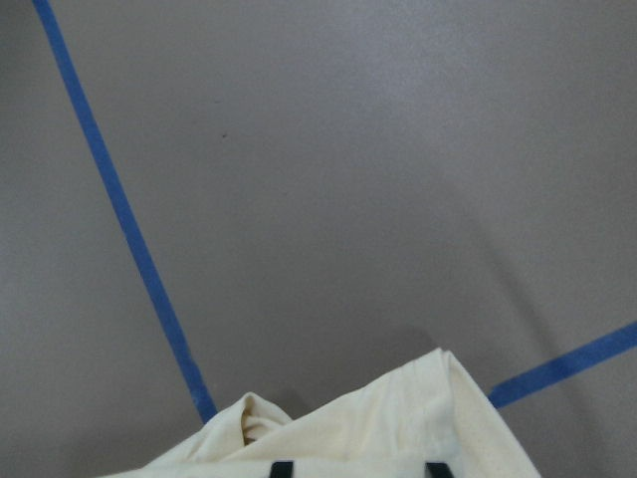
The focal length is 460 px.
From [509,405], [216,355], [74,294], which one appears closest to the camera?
[509,405]

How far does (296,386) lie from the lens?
24.0 centimetres

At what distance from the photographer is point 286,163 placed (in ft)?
0.839

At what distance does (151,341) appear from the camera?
25.9 cm

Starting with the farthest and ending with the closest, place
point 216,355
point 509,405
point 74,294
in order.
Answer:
point 74,294
point 216,355
point 509,405

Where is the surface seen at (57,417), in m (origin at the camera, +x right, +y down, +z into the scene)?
(-0.152, 0.104, 0.266)

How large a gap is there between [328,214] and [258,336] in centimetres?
7.5

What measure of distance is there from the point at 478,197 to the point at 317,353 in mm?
115

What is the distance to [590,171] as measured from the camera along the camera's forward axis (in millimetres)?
223

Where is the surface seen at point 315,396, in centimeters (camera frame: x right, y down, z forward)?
(-0.2, 8.2, 23.7)

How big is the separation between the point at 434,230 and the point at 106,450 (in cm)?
21.7

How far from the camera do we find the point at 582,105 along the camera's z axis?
0.228 metres

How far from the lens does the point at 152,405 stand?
0.835 ft

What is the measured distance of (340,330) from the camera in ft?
0.783

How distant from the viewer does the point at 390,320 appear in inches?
9.22

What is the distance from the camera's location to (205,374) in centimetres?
25.0

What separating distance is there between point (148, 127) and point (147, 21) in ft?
0.226

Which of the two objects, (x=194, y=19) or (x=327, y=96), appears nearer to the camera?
(x=327, y=96)

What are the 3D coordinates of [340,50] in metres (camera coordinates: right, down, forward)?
(0.012, -0.104, 0.257)

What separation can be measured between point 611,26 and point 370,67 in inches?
4.77

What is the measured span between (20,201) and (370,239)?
0.724ft

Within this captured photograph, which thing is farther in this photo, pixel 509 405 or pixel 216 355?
pixel 216 355

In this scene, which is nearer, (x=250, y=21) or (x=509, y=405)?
(x=509, y=405)
